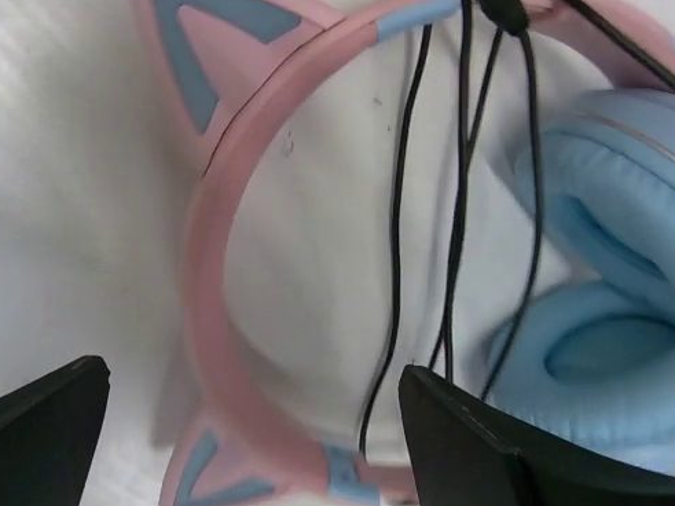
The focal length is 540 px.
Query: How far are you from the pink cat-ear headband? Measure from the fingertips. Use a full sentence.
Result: From the end effector fingertips to the pink cat-ear headband it is 8.5 centimeters.
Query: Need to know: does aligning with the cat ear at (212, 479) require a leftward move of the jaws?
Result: Yep
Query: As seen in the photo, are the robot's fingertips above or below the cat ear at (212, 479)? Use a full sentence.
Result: In the photo, the robot's fingertips are above the cat ear at (212, 479).
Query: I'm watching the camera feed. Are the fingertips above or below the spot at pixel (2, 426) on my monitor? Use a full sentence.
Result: In the 2D image, the fingertips are above the spot at pixel (2, 426).
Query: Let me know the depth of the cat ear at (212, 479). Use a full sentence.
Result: The distance from the camera to the cat ear at (212, 479) is 18.4 centimeters.
